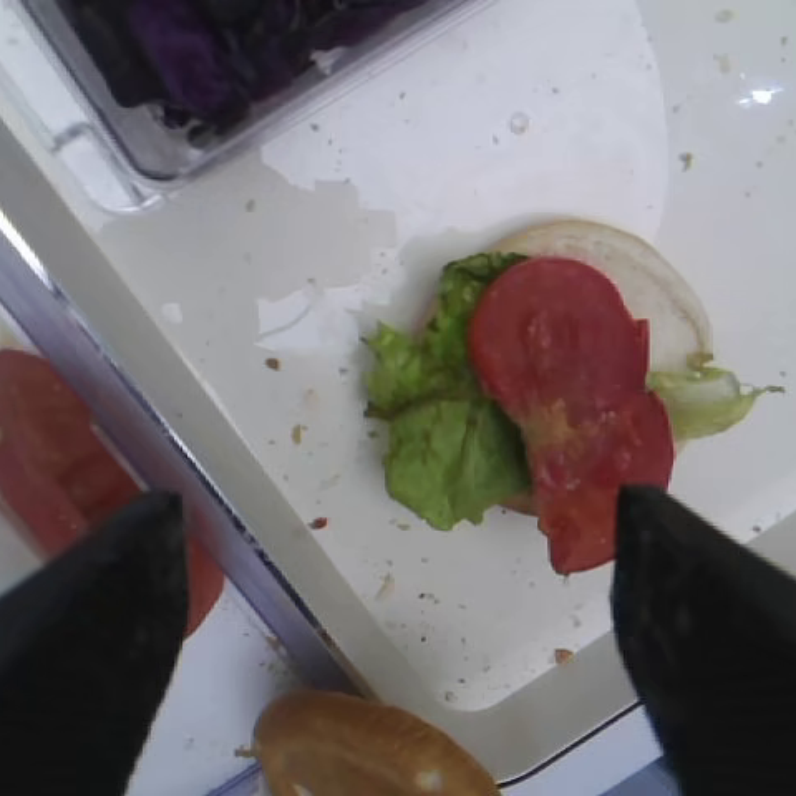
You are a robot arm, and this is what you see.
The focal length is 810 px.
The tomato slice at [57, 476] lies at roughly one hundred eighty-two millimetres from the camera.
To line the gripper up with the tomato slice at [57, 476], it needs to move seventy-six millimetres to the left.
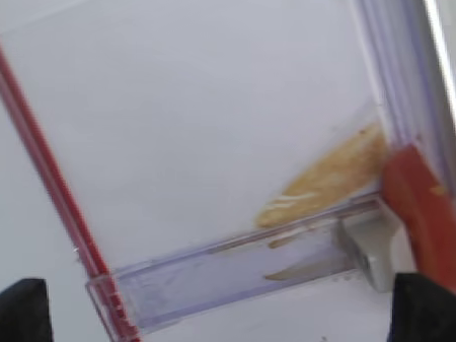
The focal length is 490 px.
The tomato slice lies at roughly one hundred ninety-six millimetres from the camera.
To line the gripper up with the tomato slice, it needs to move seventy-six millimetres to the right.
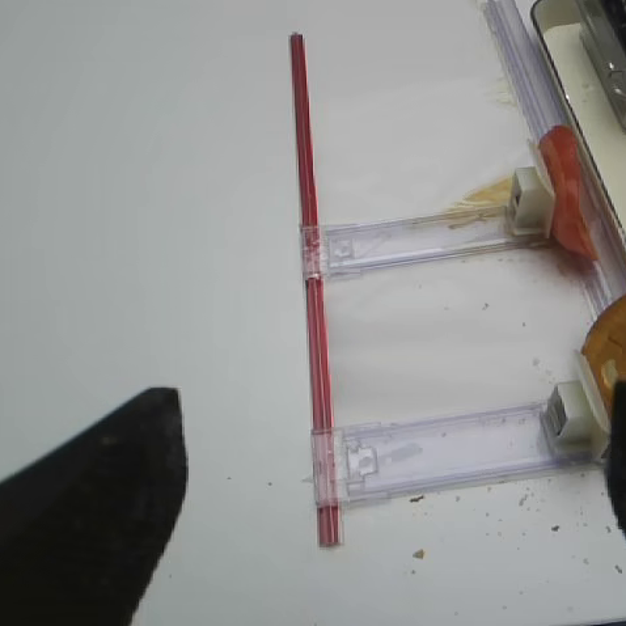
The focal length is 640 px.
The tomato slice at [558, 144] lies at roughly three hundred seventy-seven millimetres from the camera.
To line the gripper up with the tomato slice at [558, 144], it needs to move ninety-nine millimetres to the right.
